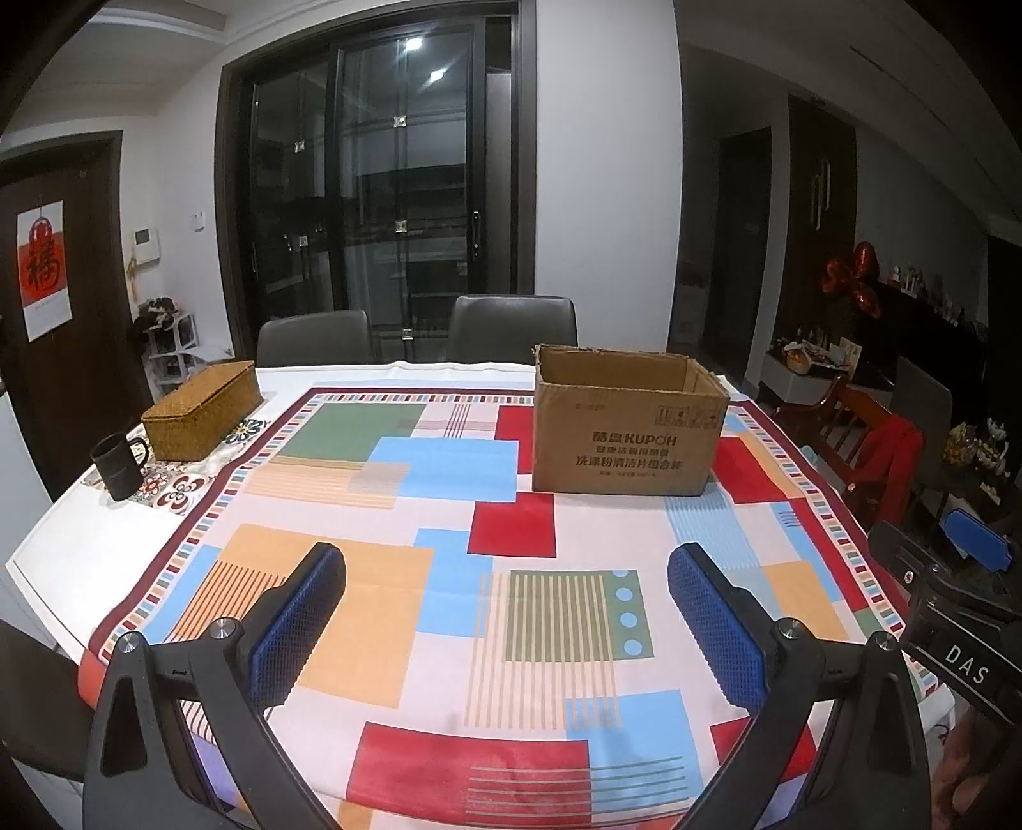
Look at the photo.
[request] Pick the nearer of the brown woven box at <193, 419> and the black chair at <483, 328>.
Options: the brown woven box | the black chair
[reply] the brown woven box
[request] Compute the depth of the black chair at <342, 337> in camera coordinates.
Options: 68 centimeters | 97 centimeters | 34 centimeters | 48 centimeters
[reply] 97 centimeters
